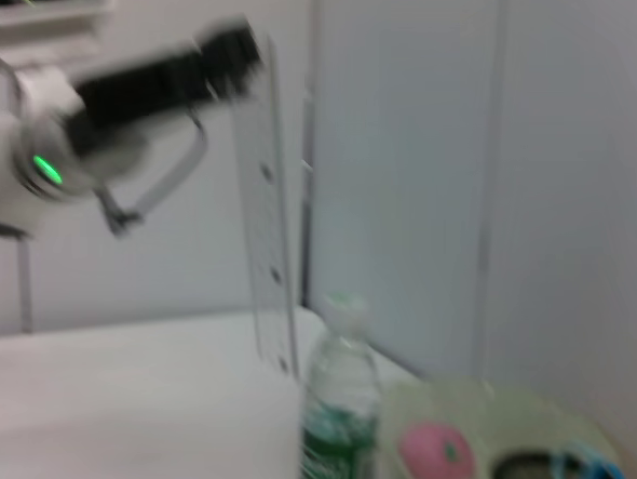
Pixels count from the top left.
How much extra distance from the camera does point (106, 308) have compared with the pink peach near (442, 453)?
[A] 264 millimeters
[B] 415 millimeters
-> B
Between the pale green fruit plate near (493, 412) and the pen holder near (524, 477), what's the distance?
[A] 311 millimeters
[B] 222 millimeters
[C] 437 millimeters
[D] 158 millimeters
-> B
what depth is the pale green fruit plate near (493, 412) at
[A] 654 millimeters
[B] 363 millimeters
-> A
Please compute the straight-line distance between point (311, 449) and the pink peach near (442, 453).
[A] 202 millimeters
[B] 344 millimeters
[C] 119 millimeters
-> C
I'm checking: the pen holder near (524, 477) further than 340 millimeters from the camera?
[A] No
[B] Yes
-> B
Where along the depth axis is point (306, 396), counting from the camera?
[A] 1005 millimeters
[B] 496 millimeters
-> B
